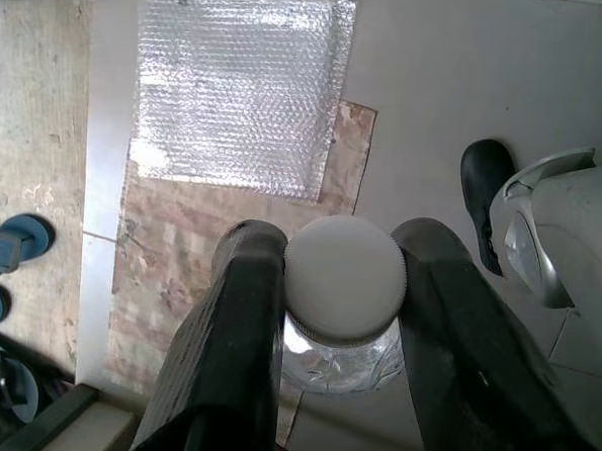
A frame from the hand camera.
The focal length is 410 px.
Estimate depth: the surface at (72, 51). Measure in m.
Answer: Roughly 0.719m.
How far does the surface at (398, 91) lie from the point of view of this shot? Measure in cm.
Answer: Roughly 57.7cm.
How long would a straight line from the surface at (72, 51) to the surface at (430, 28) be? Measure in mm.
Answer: Roughly 602mm.
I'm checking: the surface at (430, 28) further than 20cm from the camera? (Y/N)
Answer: Y.
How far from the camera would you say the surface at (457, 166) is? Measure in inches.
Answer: Roughly 23.3in.
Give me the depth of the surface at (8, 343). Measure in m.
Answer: Roughly 0.941m.
